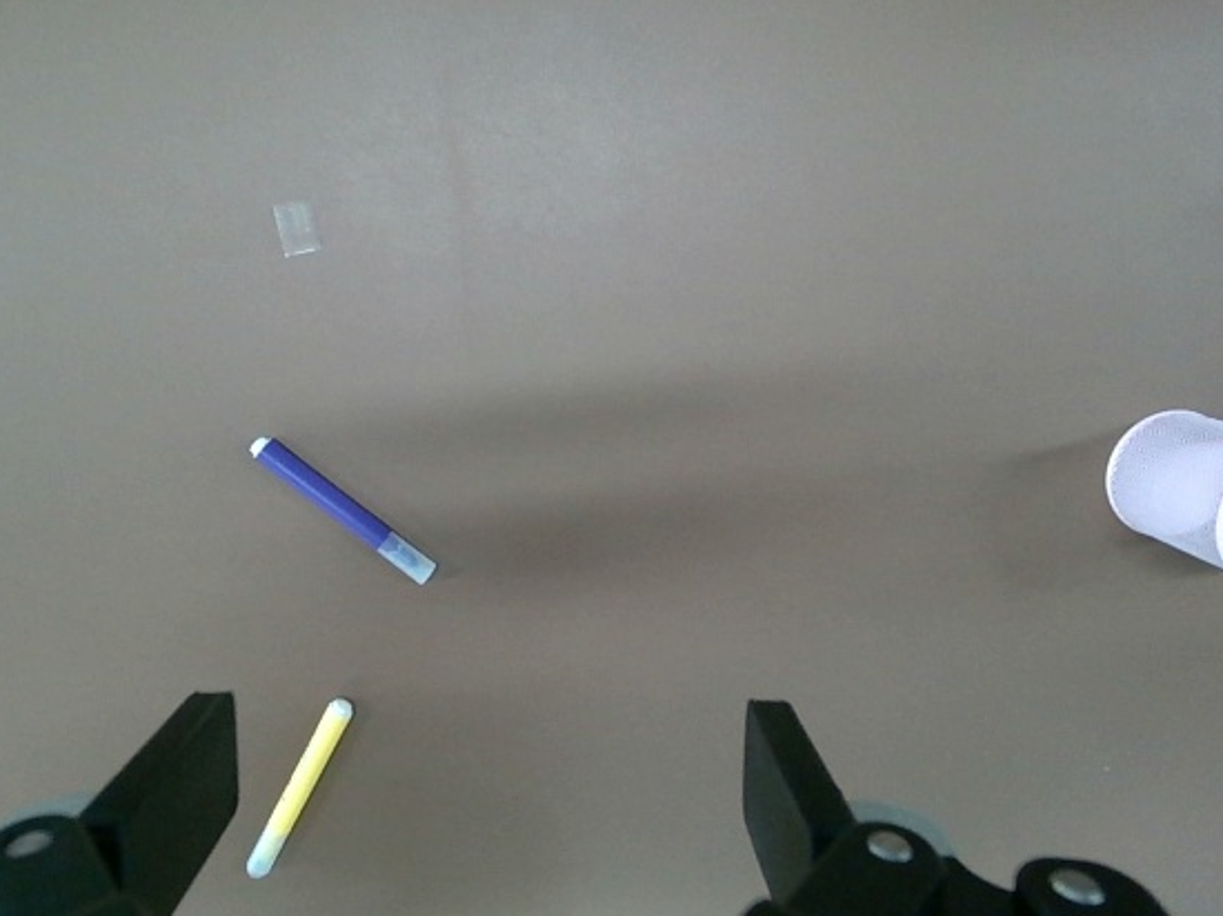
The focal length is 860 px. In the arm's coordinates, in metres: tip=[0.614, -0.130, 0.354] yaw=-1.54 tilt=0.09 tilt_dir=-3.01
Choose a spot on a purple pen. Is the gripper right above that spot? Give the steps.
Purple pen: at (270, 450)
Where the gripper would land: (524, 391)
Gap right in the image: about -0.153 m
Gap up in the image: about -0.031 m
Image right, in the arm's axes = (cos(yaw), sin(yaw)) = (cos(-1.54), sin(-1.54)) = (0.031, -1.000)
Image up, in the arm's axes = (-sin(yaw), cos(yaw)) = (1.000, 0.031)
Move = gap right * image right + gap up * image up = -0.153 * (0.031, -1.000) + (-0.031) * (1.000, 0.031) = (-0.036, 0.152) m
Target = tip + move = (0.614, -0.130) + (-0.036, 0.152) = (0.578, 0.022) m
Length of the move = sqrt((-0.036)^2 + 0.152^2) = 0.156 m
Lined up (within 0.02 m)? 0.156 >= 0.02, so no
